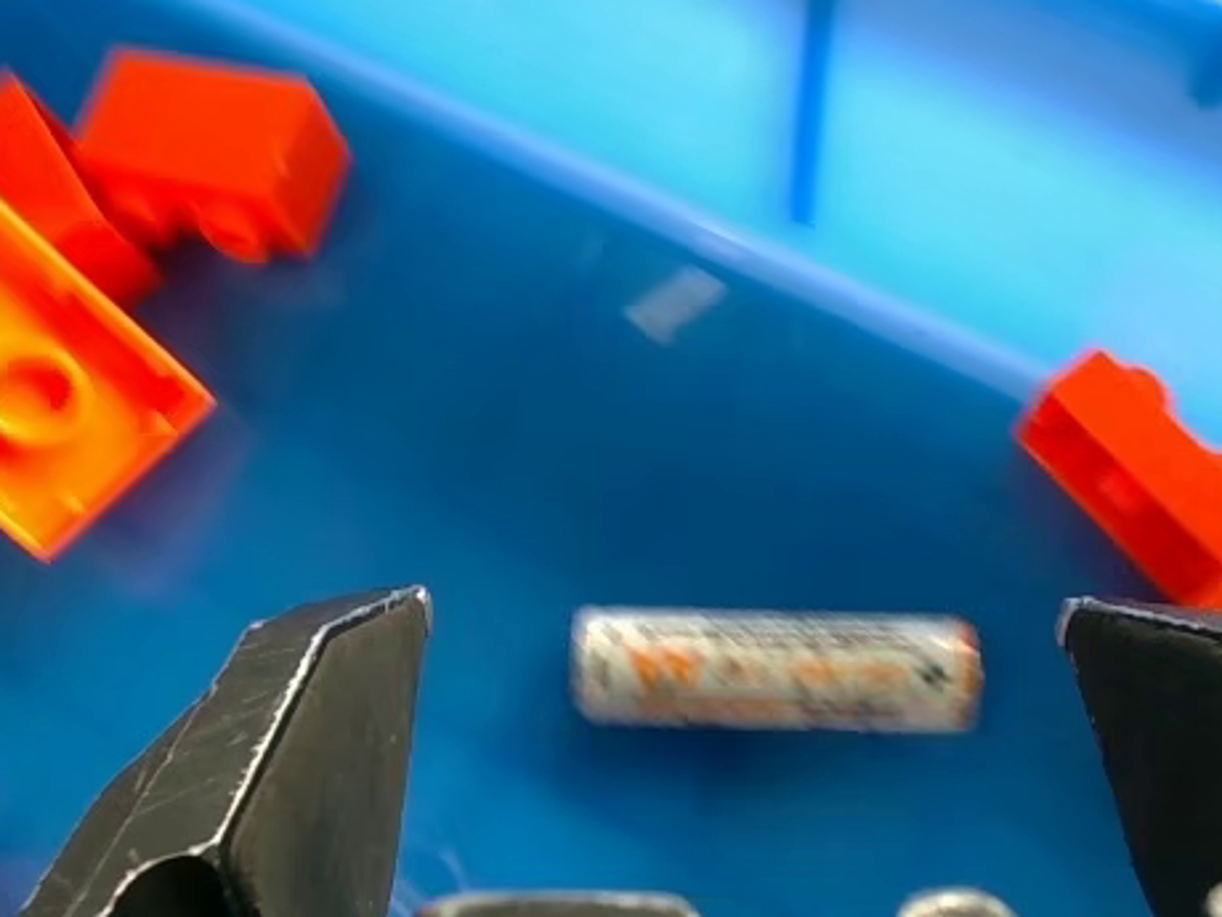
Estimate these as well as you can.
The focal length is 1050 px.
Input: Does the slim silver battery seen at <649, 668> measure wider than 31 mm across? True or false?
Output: false
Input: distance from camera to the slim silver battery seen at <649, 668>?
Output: 12.6 cm
